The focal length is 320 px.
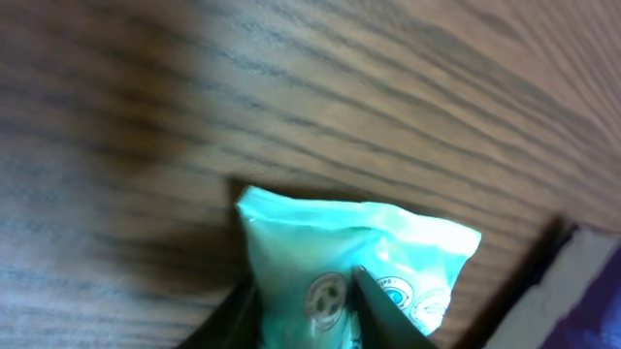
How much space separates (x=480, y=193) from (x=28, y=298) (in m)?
0.158

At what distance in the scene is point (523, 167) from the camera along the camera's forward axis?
0.144 meters

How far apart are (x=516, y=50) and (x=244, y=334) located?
136 mm

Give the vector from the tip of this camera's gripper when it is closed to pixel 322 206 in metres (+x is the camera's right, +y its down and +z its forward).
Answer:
(0.005, -0.025, 0.001)

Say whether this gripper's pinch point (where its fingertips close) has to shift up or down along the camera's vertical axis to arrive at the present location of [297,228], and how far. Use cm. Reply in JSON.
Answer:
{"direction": "up", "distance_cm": 1.9}

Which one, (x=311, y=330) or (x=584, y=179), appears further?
(x=584, y=179)

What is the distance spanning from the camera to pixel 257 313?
85 millimetres

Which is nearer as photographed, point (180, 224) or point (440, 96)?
point (180, 224)

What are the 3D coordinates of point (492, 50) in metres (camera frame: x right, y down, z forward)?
(0.068, -0.045, 0.115)

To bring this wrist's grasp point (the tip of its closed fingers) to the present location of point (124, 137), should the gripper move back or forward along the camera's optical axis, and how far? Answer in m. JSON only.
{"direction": "back", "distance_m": 0.020}

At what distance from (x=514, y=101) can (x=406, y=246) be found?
7.9 centimetres

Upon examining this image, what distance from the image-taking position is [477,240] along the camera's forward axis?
13.8 cm

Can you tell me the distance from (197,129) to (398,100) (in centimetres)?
6.4

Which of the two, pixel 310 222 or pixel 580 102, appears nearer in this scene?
pixel 310 222

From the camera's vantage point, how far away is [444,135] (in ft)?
0.386

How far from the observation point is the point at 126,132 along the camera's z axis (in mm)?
75

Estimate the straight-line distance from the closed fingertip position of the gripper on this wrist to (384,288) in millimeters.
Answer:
24

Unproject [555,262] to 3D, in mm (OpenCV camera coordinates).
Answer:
(136, 49, 172)

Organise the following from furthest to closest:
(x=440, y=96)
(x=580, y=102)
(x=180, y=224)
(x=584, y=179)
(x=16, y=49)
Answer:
1. (x=584, y=179)
2. (x=580, y=102)
3. (x=440, y=96)
4. (x=180, y=224)
5. (x=16, y=49)

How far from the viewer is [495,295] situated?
0.551 feet

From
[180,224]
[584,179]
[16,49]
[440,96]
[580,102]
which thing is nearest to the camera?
[16,49]

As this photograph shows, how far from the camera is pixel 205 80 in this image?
0.079 meters

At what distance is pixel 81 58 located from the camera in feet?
0.221

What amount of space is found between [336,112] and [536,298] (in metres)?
0.155

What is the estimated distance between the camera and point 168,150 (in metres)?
0.080

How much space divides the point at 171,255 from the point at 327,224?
0.148 ft

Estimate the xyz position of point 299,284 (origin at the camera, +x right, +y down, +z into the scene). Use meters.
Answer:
(-0.002, 0.028, 0.079)
